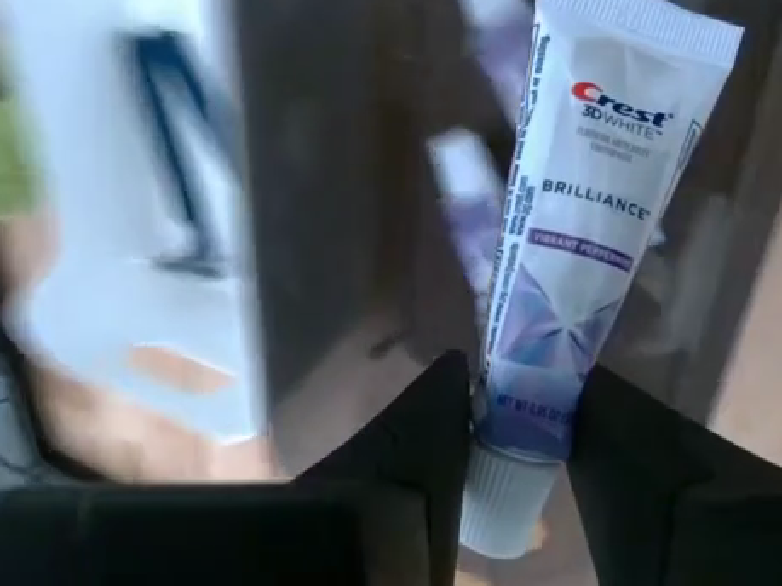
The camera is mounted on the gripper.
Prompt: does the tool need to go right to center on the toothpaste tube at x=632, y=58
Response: yes

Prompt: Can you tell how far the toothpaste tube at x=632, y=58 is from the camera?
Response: around 82 millimetres

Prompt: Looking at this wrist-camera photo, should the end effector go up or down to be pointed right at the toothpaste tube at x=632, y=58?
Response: up

